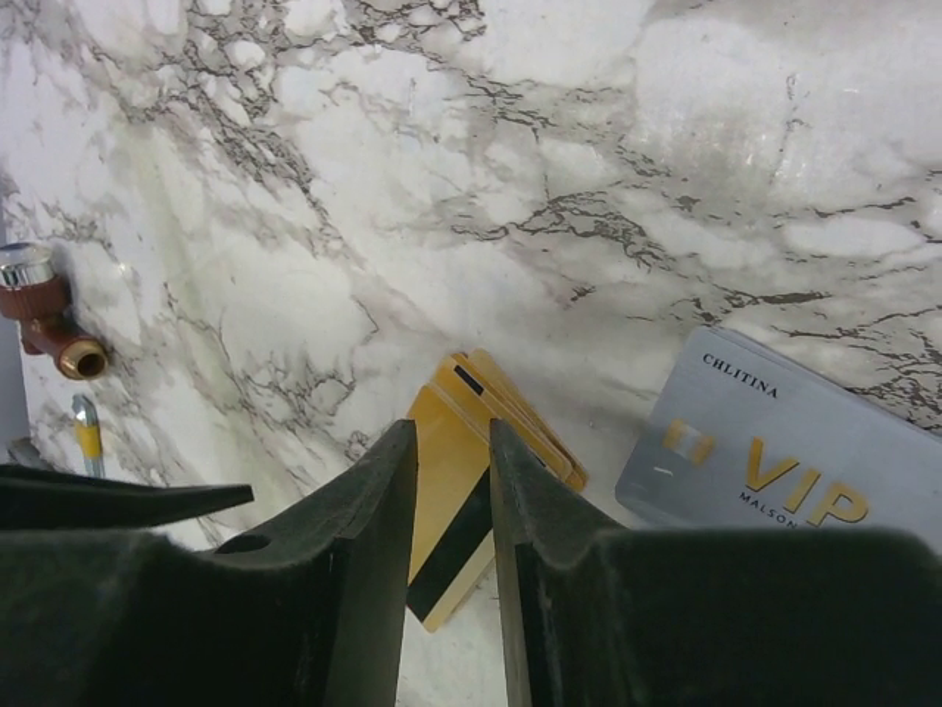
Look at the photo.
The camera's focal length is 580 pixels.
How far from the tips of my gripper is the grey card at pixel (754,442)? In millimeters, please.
The Euclidean distance from the gripper fingertips to the grey card at pixel (754,442) is 73 mm.
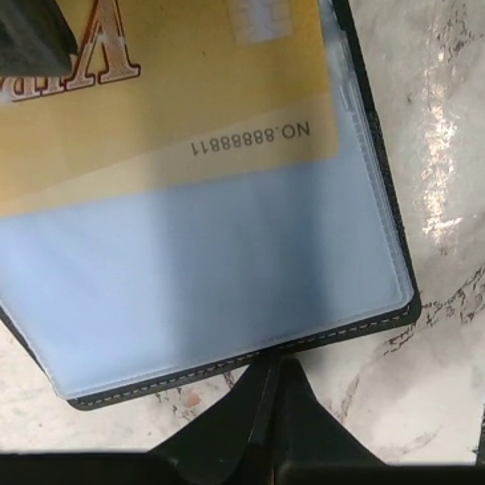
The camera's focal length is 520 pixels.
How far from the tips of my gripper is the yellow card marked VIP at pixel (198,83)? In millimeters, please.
The Euclidean distance from the gripper fingertips to the yellow card marked VIP at pixel (198,83) is 80 mm.
